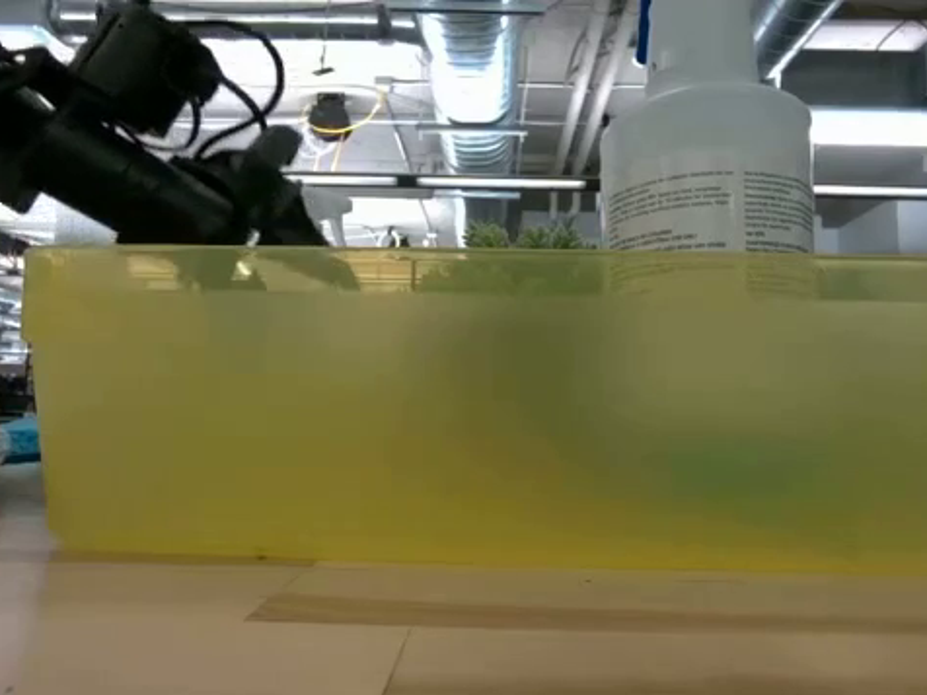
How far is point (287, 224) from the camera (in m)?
0.419
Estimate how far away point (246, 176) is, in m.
0.360
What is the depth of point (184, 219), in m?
0.398
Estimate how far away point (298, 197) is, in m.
0.423
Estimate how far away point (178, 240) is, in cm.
40.2
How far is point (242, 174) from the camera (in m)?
0.360
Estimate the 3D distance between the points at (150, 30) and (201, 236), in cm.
13.0
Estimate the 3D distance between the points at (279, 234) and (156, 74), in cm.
12.5
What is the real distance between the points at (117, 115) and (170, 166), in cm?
4.3
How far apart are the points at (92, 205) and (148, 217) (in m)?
0.034
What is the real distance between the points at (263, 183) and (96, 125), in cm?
12.6
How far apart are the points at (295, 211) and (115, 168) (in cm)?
10.6
